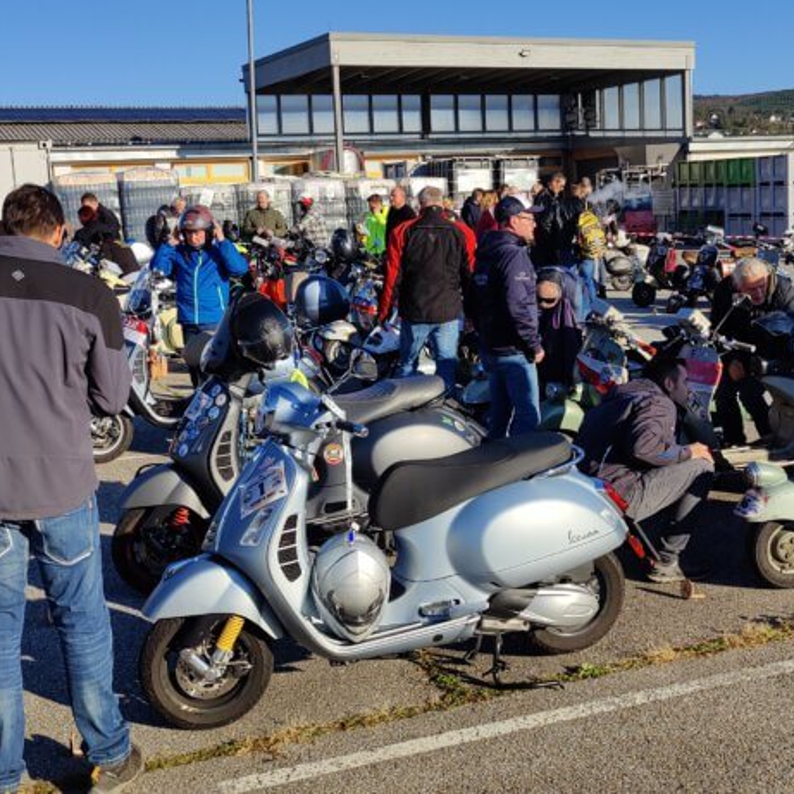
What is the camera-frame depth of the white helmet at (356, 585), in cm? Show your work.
Edges: (351, 529), (351, 639)
Real size across the line of sight ≈ 38.3 cm
Size in the image = 639 - 529 = 110 px
Focal length ≈ 1270 px
Distance from the camera = focal length * real size / size in the image = 1270 * 38.3 / 110 = 442.2 cm
